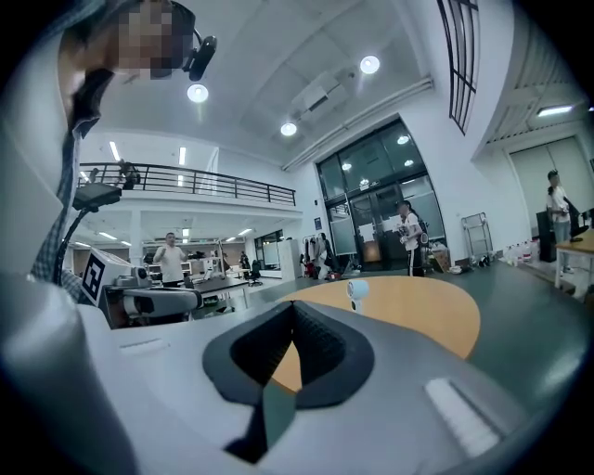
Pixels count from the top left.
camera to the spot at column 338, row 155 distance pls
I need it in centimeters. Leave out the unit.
354.8

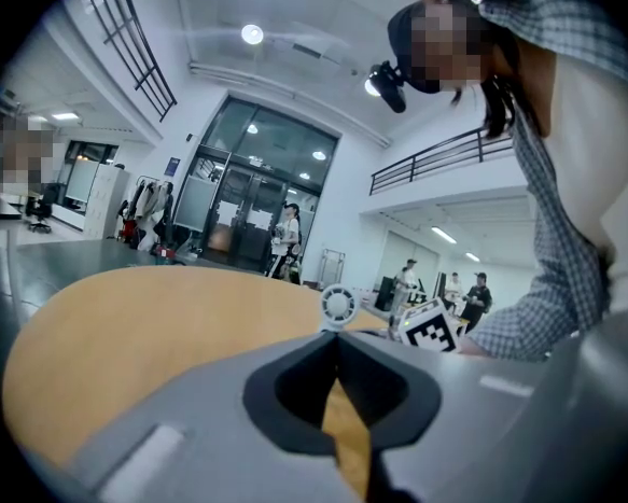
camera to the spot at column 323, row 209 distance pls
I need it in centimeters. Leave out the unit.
312.7

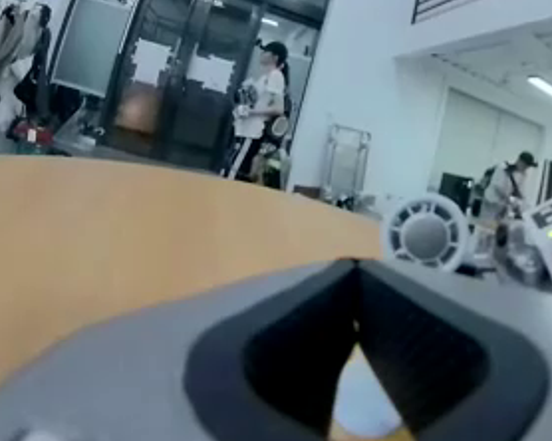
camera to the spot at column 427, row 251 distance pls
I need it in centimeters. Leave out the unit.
19.1

